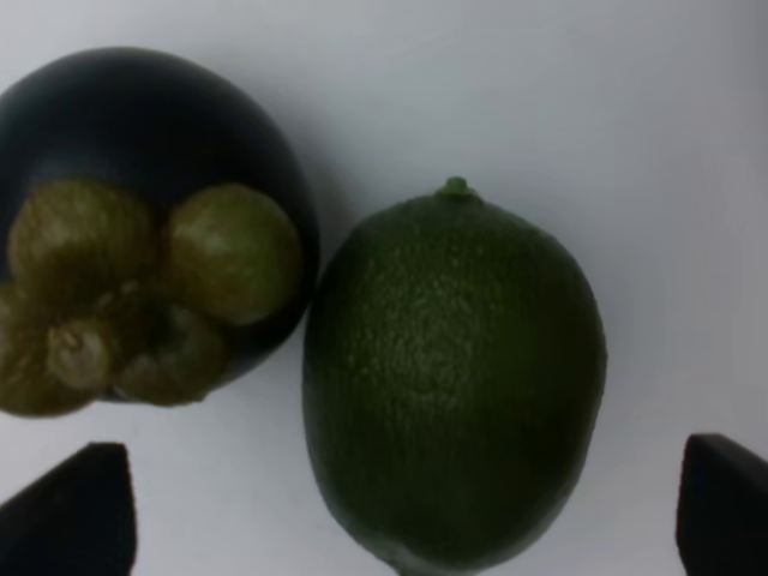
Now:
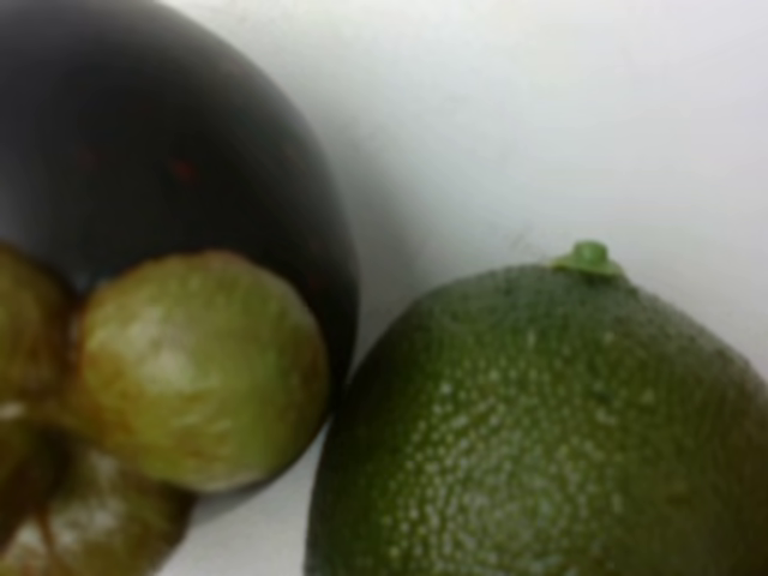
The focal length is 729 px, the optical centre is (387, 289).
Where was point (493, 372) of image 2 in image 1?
[397, 249]
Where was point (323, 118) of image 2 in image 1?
[286, 119]
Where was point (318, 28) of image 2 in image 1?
[279, 59]
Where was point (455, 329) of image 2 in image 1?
[376, 232]
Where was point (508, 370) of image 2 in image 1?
[404, 246]
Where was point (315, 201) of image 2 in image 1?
[286, 162]
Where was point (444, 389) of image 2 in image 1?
[370, 263]
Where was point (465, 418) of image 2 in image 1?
[383, 275]
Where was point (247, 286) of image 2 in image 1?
[252, 204]
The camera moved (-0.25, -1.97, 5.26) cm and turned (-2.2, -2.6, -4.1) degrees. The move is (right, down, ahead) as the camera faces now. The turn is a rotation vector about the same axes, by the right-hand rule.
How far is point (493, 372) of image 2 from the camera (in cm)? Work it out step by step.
In image 1: (397, 249)
Lens distortion: small
With the camera's turn undone = (397, 249) rotated by (2.2, 2.6, 4.1) degrees = (434, 223)
Parallax in y = 223 - 372 = -149 px
Pixels from centre = 223 - 289 = -66 px
Depth = (focal length × move down - pixels from centre × move ahead) / parallax = (729 × (-1.97) - (-66) × 5.26) / (-149) = (-1436.13 - (-347.16)) / (-149) = -1088.97 / (-149) = 7.3 cm
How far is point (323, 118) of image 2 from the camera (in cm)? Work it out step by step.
In image 1: (286, 119)
Lens distortion: small
With the camera's turn undone = (286, 119) rotated by (2.2, 2.6, 4.1) degrees = (332, 84)
Parallax in y = 84 - 118 = -34 px
Pixels from centre = 84 - 289 = -205 px
Depth = (focal length × move down - pixels from centre × move ahead) / parallax = (729 × (-1.97) - (-205) × 5.26) / (-34) = (-1436.13 - (-1078.3)) / (-34) = -357.83 / (-34) = 10.5 cm
